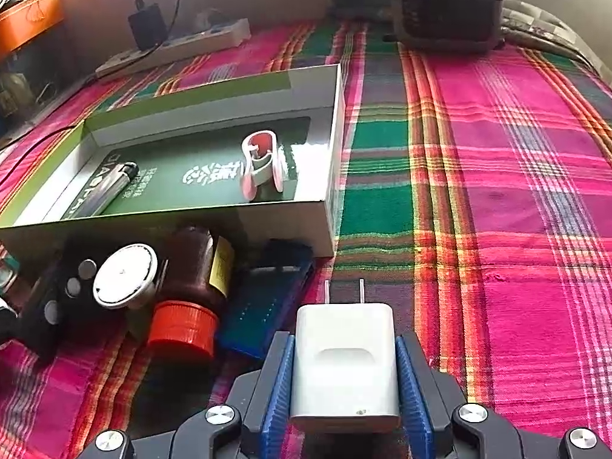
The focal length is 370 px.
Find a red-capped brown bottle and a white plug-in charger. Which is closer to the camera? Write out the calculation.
Red-capped brown bottle: pixel (189, 291), depth ≈ 13.5 cm
White plug-in charger: pixel (345, 370), depth ≈ 10.9 cm
Depths: 10.9 < 13.5
Answer: white plug-in charger
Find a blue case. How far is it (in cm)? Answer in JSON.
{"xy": [265, 303], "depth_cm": 14.6}
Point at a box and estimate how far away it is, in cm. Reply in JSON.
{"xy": [161, 231], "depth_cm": 16.3}
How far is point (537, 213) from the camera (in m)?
0.18
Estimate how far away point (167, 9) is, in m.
0.48
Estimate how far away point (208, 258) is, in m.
0.15
